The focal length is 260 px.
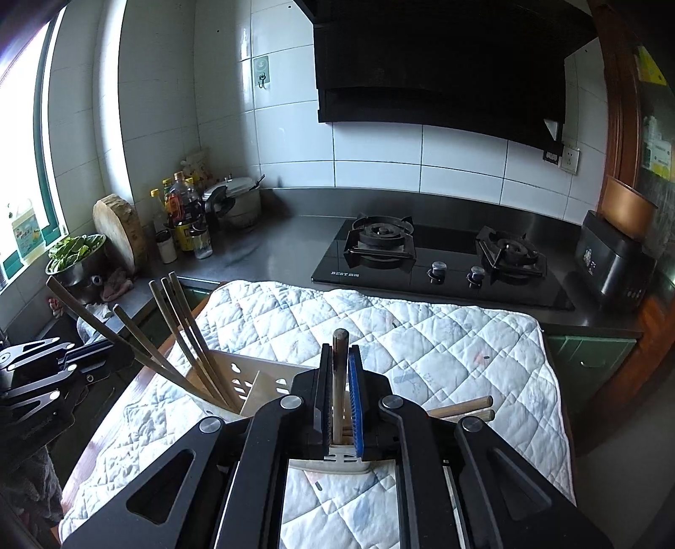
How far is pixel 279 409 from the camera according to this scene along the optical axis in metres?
0.075

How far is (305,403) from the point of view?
8.1cm

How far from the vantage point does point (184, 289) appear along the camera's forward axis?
2.391 feet

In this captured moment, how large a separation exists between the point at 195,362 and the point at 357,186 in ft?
2.899

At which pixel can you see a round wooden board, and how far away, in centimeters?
(120,232), 58.4 centimeters

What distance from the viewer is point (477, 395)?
33.3 cm

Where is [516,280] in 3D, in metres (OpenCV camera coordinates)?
(0.510, -0.021, 0.609)

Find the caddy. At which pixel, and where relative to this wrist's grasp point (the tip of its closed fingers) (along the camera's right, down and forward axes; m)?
[249, 380], offset (-0.097, 0.066, 0.133)

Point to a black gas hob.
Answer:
(438,258)

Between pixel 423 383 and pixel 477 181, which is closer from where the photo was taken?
pixel 423 383

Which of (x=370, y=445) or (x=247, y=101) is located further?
(x=247, y=101)

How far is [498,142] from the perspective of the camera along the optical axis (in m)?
0.689

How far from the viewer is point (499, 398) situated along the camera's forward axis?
32.0cm

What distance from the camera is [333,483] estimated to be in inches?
9.76

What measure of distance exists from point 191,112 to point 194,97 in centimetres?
8.2

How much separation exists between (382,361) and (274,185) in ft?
2.929

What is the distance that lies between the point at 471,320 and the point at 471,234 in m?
0.527

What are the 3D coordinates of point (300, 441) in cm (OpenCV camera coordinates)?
(-1.1, 4.6, 6.7)

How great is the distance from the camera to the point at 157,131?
27.88 inches

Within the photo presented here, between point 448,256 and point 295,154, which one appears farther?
point 295,154
